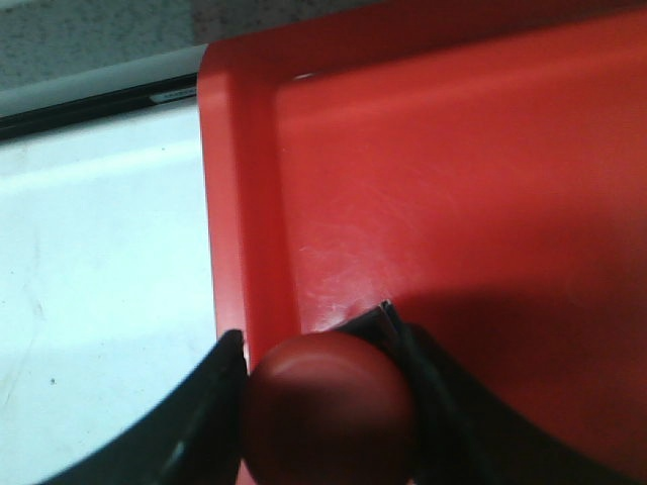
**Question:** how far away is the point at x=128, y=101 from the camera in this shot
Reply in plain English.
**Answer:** The point at x=128, y=101 sits about 0.244 m away.

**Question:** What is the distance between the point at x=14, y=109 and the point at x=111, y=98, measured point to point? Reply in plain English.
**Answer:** I get 0.047 m.

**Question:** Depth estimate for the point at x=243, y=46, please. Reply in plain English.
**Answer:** It's about 0.195 m away.

